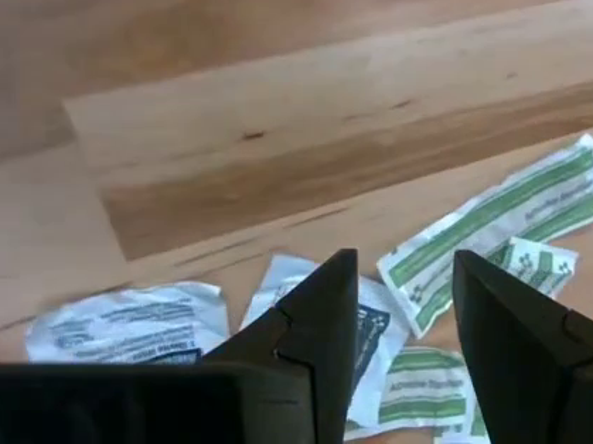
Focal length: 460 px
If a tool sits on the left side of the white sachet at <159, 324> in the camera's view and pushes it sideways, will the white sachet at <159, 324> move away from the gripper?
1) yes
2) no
2
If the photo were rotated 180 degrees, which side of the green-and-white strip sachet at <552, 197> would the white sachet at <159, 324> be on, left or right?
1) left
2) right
2
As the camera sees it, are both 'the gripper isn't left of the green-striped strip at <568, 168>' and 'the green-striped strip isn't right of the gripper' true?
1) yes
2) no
2
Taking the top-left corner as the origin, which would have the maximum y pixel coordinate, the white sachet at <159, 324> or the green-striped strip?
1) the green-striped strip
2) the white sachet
2
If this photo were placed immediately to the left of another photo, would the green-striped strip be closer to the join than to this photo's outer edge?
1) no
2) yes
2
